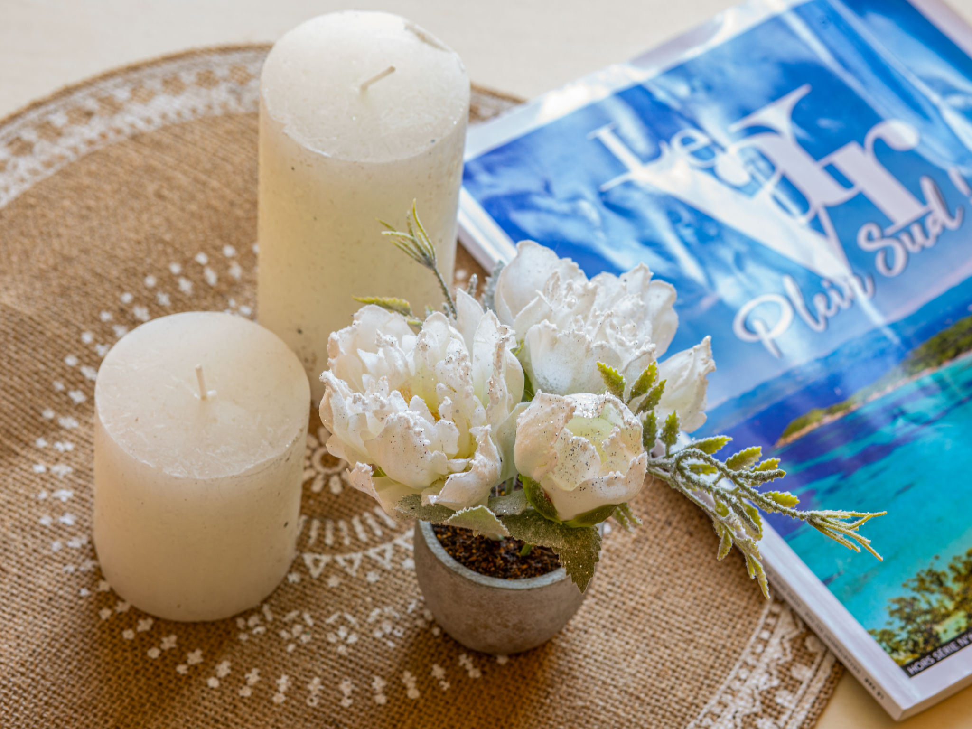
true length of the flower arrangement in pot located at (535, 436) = 6.9 inches
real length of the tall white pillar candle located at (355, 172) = 6.1 inches
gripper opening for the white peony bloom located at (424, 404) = 2.6 inches
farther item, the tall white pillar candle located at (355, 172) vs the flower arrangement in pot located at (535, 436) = the tall white pillar candle
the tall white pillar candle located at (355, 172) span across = 3.1 inches
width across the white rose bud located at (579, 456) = 1.6 inches
